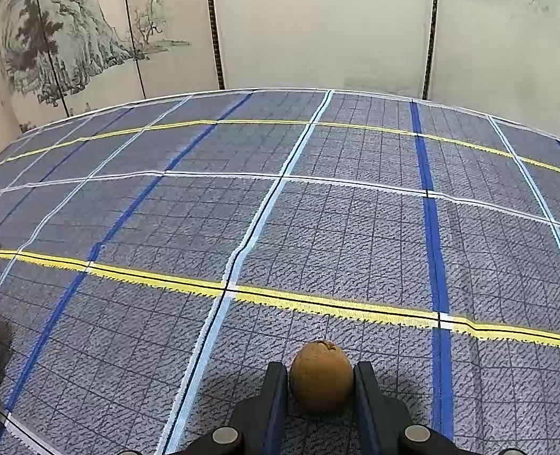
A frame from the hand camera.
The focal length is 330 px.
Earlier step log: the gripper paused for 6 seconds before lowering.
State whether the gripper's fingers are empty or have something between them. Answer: The fingers have a small round object between them.
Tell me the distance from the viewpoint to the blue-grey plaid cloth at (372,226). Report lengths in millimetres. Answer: 186 mm
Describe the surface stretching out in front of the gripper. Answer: It is a surface covered with a dark grey-blue plaid cloth with yellow, white and blue stripes.
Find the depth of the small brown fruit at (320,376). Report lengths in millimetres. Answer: 100 mm
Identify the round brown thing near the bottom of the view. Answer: It looks like a small round brown fruit.
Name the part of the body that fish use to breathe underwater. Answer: Fish use their gills to breathe underwater.
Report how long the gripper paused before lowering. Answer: 6 seconds
